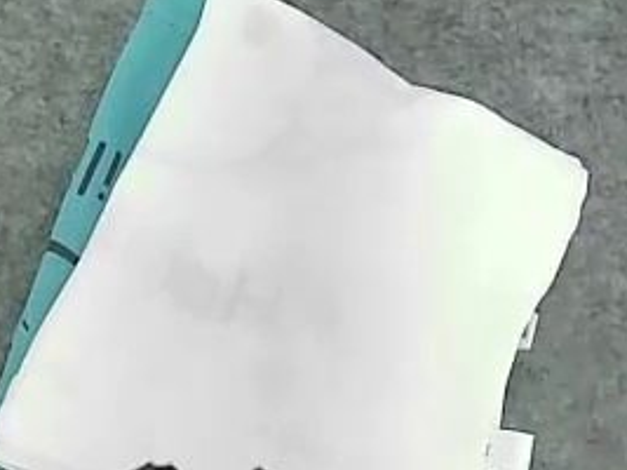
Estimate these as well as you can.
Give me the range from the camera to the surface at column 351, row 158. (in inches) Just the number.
13.1
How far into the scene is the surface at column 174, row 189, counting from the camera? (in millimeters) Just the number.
317
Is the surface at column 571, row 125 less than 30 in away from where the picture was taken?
Yep.
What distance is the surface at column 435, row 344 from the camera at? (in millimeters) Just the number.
321
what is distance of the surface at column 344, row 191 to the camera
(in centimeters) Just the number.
33.1
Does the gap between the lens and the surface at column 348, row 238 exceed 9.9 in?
Yep.
